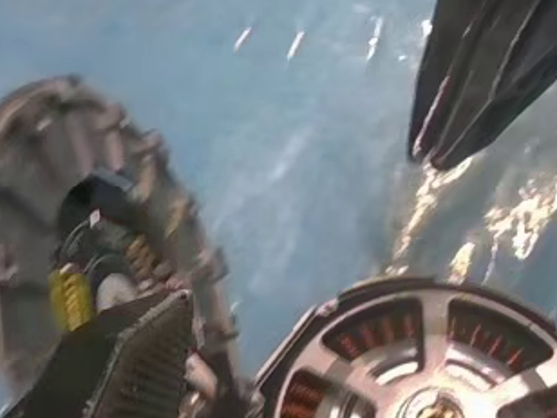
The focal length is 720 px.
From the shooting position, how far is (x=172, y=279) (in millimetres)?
160

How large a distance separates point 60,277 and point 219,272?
44mm

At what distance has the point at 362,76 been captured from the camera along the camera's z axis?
313 mm

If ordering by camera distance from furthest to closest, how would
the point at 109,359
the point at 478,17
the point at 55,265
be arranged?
1. the point at 478,17
2. the point at 55,265
3. the point at 109,359

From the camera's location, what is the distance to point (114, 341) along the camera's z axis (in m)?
0.082

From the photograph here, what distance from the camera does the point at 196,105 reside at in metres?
0.302

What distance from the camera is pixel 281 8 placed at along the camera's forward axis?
1.147ft

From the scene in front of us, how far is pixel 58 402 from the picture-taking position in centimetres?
7.2

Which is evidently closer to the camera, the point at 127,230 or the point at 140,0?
the point at 127,230

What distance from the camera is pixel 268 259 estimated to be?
0.809 ft

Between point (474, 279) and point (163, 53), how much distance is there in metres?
0.175

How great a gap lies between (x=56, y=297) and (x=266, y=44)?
0.215 m

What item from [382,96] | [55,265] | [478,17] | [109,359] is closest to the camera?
[109,359]

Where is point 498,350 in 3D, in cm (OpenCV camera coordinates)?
(5.9, 3.8, 18.7)

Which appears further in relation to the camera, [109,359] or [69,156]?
[69,156]

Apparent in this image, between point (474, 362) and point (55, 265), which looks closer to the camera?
point (55, 265)

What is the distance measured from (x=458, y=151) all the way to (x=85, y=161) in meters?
0.078

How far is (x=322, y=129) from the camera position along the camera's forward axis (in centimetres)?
29.0

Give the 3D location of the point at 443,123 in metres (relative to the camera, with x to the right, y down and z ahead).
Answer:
(0.037, -0.018, 0.156)

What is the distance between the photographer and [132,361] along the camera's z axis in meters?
0.083

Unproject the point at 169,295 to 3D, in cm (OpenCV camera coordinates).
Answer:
(-1.5, 1.2, 9.9)

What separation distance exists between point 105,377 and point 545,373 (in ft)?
0.453
